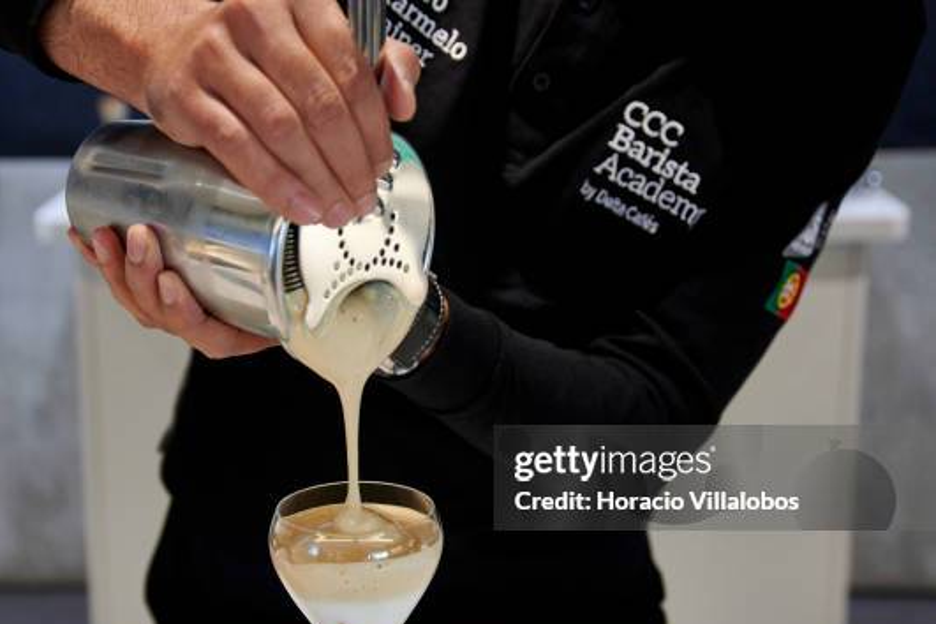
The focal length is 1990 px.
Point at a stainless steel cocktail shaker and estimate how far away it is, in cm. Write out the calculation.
Location: (244, 228)
Endpoints: (67, 185), (423, 267)
Apparent span = sqrt((423 - 67)**2 + (267 - 185)**2) = 365 px
Real span ~ 17.5 cm
Depth = focal length * real span / apparent span = 1990 * 17.5 / 365 = 95.4 cm
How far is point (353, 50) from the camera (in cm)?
87.1
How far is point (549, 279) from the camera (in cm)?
120.8
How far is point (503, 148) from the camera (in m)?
1.202
